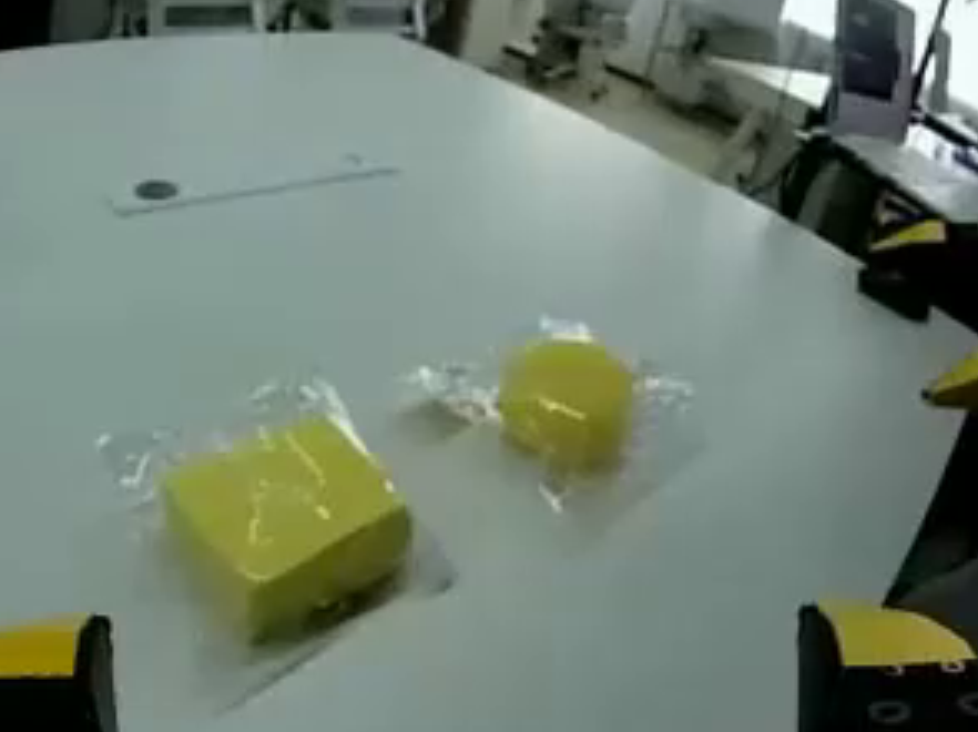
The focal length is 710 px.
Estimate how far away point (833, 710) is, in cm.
7.3
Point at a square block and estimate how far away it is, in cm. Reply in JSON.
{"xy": [284, 520], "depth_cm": 26.3}
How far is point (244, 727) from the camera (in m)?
0.219
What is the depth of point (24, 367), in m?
0.350
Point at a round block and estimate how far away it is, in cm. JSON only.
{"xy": [567, 400], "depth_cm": 38.1}
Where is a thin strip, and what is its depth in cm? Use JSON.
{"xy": [257, 187], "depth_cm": 60.8}
